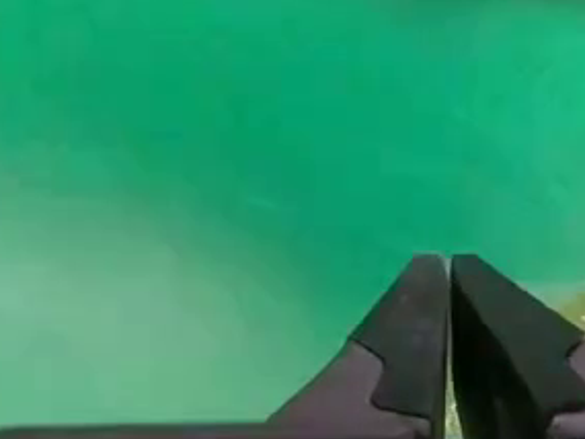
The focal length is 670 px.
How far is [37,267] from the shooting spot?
21.0 centimetres

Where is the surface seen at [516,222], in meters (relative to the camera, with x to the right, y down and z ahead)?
(0.065, 0.001, 0.188)

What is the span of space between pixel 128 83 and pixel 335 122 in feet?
0.210

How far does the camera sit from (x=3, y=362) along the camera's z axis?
21.1 cm

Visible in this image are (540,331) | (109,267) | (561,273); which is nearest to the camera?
(540,331)

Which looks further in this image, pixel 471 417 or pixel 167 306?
pixel 167 306

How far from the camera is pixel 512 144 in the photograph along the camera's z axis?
0.188 metres

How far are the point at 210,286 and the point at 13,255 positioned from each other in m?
0.060

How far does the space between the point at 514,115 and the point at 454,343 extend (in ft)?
0.384

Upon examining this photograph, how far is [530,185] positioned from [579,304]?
1.46 inches

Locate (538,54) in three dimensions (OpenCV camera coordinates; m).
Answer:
(0.073, -0.049, 0.188)

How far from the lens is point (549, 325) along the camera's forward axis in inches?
3.02

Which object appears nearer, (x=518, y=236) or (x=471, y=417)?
(x=471, y=417)

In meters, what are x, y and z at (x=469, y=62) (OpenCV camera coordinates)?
(0.053, -0.047, 0.191)

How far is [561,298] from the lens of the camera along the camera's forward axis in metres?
0.186

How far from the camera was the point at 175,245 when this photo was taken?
204mm

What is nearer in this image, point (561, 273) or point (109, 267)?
point (561, 273)

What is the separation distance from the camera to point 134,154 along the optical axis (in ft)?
0.676

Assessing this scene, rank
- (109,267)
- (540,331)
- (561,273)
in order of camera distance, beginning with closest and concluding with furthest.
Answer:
(540,331), (561,273), (109,267)

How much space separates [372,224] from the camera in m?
0.195

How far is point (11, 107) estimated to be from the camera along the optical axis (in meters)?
0.212

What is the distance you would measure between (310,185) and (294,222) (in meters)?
0.012
